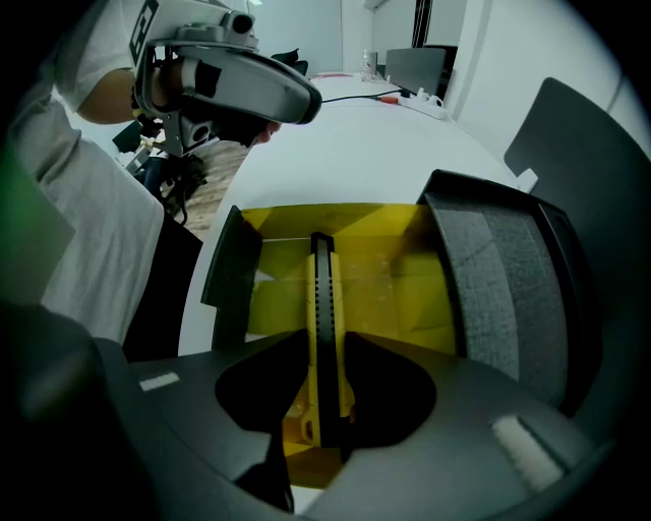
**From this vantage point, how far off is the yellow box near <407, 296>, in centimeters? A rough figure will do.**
12 centimeters.

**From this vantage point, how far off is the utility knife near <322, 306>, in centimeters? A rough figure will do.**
11 centimeters.

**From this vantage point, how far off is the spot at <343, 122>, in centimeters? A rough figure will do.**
29 centimeters.

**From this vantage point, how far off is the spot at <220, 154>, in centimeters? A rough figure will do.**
187 centimeters.

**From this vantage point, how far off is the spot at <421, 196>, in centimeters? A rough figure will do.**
10 centimeters.

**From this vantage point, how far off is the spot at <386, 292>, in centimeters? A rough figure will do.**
13 centimeters.

